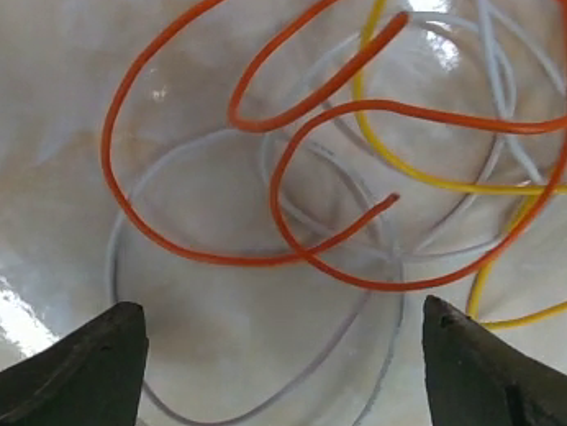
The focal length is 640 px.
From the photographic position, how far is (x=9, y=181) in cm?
14.2

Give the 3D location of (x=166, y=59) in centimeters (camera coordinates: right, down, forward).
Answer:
(-2.5, -3.3, 13.8)

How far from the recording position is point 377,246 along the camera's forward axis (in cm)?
15.4

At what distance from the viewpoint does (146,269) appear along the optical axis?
15.0 cm

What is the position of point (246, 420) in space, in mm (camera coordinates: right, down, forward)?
(-10, 54, 164)

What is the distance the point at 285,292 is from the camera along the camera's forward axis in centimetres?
15.5

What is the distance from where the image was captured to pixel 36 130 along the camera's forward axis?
0.14 m

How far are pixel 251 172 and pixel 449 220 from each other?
1.93 inches

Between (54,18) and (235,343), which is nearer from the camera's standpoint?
(54,18)

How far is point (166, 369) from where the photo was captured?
0.517ft

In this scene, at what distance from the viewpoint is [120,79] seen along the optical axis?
5.44 inches

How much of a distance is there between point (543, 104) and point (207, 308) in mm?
92

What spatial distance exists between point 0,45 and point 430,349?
112mm

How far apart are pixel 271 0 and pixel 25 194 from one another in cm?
6.9

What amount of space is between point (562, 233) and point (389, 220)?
44 mm

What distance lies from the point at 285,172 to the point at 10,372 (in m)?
0.07

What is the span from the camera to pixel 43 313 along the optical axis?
151 millimetres

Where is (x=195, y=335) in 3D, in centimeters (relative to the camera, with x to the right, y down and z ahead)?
(-2.1, 3.0, 15.6)

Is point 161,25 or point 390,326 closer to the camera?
point 161,25

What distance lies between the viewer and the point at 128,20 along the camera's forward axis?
0.14 meters
